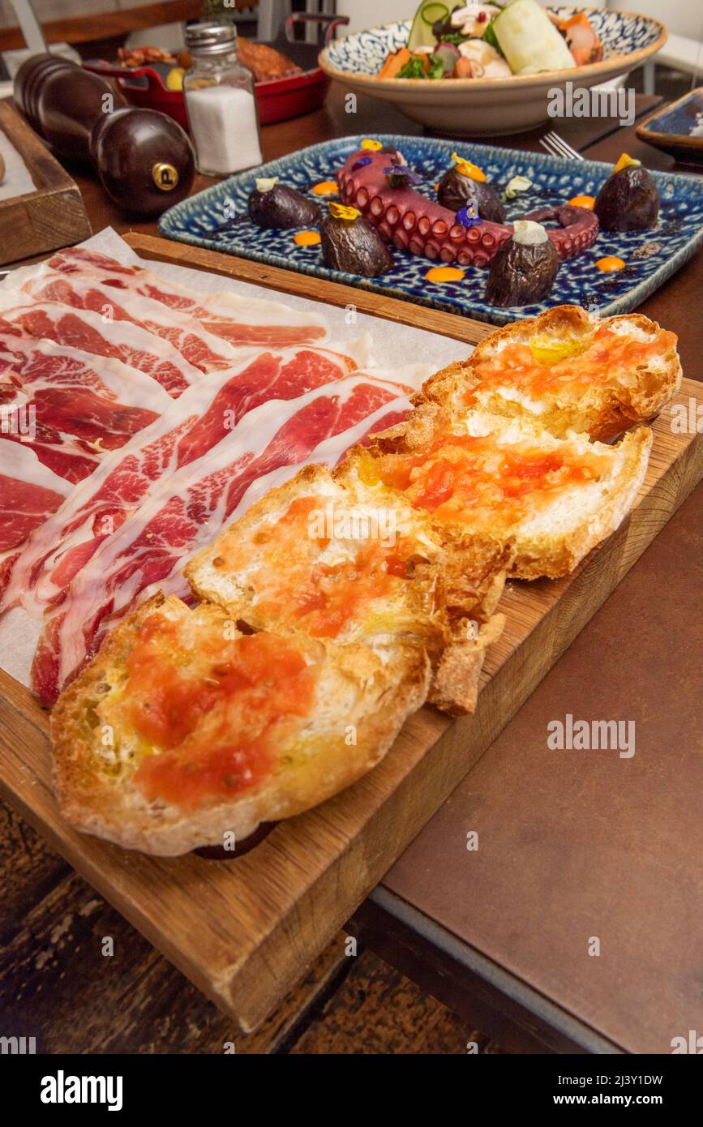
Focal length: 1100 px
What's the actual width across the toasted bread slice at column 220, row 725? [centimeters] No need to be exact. 7
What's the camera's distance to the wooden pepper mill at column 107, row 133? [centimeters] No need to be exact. 64
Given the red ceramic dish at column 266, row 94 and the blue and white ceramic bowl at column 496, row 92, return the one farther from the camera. red ceramic dish
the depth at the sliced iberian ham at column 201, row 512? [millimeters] 428
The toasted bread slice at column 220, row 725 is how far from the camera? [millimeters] 321
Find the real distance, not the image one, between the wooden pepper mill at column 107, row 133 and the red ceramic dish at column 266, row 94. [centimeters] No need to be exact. 20
